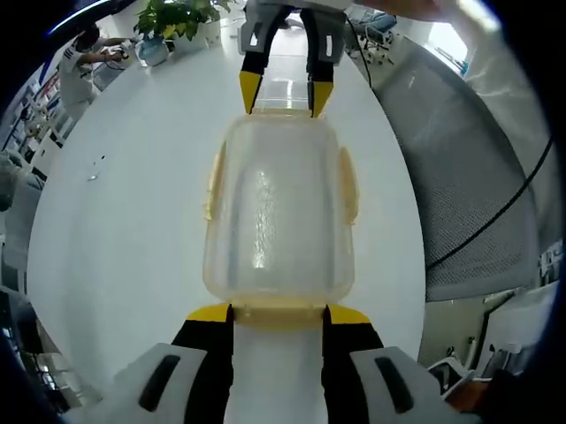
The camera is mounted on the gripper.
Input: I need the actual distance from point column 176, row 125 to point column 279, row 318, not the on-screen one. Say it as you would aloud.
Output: Three hundred thirty-nine millimetres.
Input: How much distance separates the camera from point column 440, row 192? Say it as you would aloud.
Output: Two hundred fourteen millimetres.
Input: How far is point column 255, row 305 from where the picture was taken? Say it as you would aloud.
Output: One hundred nine millimetres.
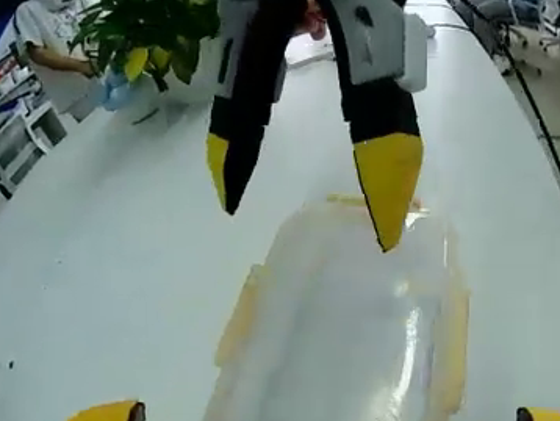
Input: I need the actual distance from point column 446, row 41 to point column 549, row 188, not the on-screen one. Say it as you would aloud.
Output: Five hundred forty-seven millimetres.
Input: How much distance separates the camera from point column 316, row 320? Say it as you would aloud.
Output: Two hundred thirty-three millimetres.
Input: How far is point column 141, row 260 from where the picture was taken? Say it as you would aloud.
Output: Three hundred forty-one millimetres.
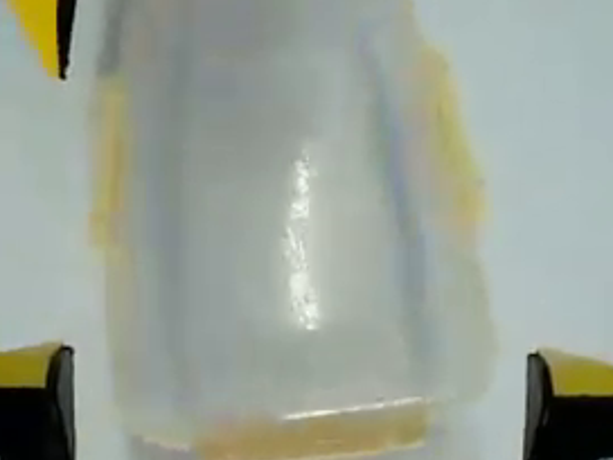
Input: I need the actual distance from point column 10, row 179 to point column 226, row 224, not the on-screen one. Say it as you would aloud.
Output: One hundred twenty millimetres.
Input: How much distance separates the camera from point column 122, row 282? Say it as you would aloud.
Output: Two hundred one millimetres.
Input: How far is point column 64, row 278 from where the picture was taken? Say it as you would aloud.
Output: Two hundred one millimetres.
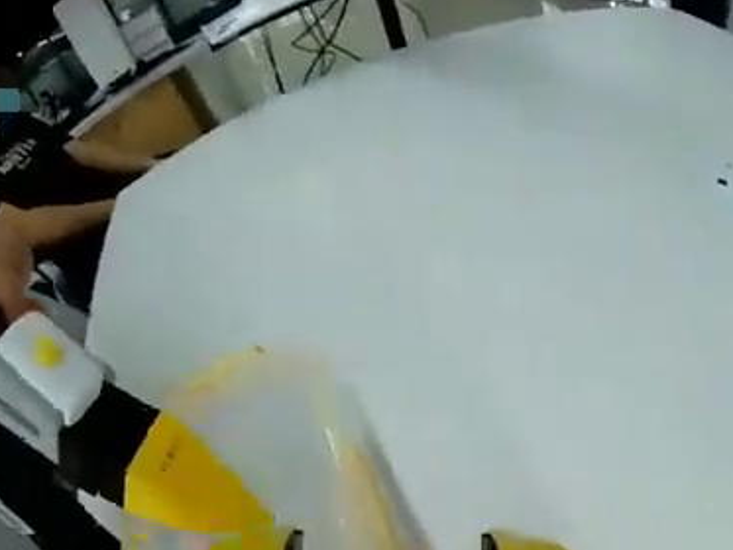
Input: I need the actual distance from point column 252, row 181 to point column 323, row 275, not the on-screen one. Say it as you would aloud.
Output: One hundred ninety-one millimetres.
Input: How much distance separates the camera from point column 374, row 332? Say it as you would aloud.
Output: Two hundred fifty millimetres.
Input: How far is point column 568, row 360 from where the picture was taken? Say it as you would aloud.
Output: Two hundred one millimetres.
